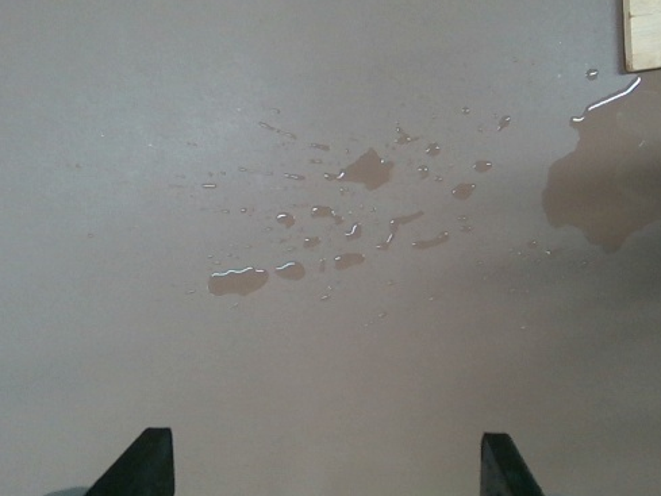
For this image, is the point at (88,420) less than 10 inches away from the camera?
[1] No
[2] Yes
1
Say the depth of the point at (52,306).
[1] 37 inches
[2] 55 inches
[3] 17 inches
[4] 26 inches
4
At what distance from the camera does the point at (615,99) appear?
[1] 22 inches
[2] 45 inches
1
